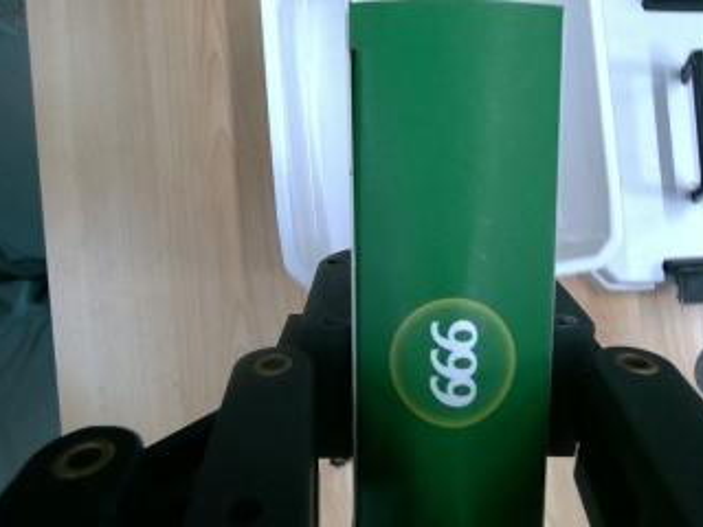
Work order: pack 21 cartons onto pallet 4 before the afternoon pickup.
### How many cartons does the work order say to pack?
The work order says to pack 21 cartons.

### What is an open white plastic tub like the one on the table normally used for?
Holding or storing things

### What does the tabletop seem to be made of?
It seems to be made of light-coloured wood or a wood-look laminate.

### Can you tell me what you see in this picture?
A black gripper is holding a green box with a round emblem on it, above a light wooden table with a white plastic tub and another white item with black handles or clips.

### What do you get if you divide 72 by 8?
It's 9

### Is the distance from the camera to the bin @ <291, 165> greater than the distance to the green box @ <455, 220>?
Yes.

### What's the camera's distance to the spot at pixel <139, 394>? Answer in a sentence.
That's 348 mm.

